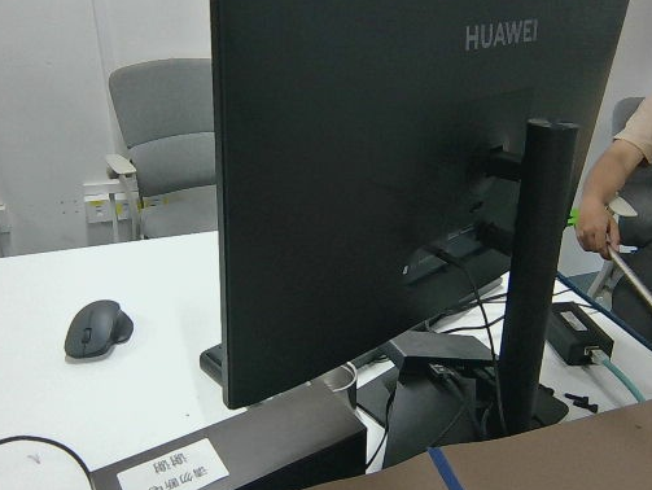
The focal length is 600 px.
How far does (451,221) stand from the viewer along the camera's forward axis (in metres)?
0.541

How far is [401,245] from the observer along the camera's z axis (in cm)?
50.6

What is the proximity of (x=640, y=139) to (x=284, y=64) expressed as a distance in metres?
1.509

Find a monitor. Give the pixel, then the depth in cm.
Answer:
[412,166], 47.4 cm

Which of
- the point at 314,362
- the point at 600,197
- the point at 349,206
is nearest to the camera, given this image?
the point at 349,206

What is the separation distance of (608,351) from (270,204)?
51.9 centimetres

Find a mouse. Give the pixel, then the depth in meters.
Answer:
(96,326), 0.759 meters

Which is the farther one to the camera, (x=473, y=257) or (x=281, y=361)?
(x=473, y=257)

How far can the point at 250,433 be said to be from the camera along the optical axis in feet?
1.769

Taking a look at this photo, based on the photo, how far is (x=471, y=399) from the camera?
61.6 centimetres

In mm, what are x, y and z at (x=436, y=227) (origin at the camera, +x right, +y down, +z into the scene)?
(98, -16, 529)

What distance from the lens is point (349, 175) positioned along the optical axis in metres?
0.434

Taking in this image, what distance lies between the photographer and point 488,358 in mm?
685

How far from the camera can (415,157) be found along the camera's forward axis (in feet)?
1.548

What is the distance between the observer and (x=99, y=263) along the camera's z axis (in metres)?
0.967

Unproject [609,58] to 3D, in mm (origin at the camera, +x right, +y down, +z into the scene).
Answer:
(315, -207, 659)

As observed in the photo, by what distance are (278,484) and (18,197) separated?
196.6cm

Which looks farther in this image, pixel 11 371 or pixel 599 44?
pixel 11 371

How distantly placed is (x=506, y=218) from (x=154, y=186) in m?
1.623
